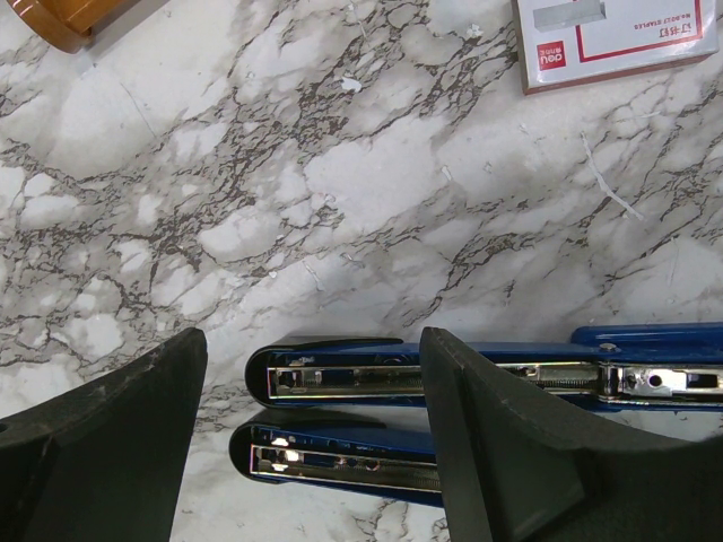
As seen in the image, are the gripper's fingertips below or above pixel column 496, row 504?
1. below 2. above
2.
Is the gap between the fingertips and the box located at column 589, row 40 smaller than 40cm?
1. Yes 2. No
1.
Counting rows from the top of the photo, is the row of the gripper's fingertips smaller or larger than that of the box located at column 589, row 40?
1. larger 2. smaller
1.
